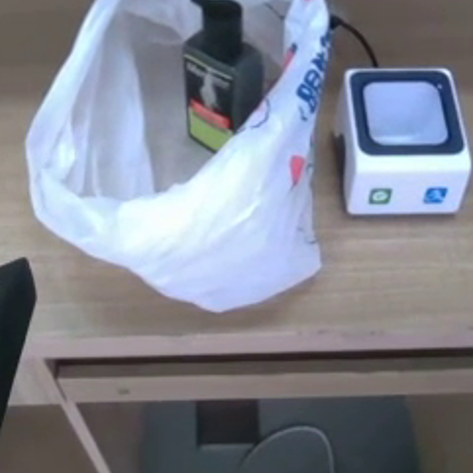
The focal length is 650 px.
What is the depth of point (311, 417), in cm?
121.1
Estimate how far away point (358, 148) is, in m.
0.51
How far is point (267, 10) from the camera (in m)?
0.57
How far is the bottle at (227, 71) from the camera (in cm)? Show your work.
Real span: about 6.3 cm
Opposite edges: (185, 71), (262, 71)
Span in the image = 262 - 185 = 77 px
Depth = focal length * real span / span in the image = 650 * 6.3 / 77 = 53.2 cm
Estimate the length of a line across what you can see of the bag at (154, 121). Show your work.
Real span: about 22.1 cm
Opposite edges: (35, 116), (313, 128)
Span in the image = sqrt((313 - 35)^2 + (128 - 116)^2) = 278 px
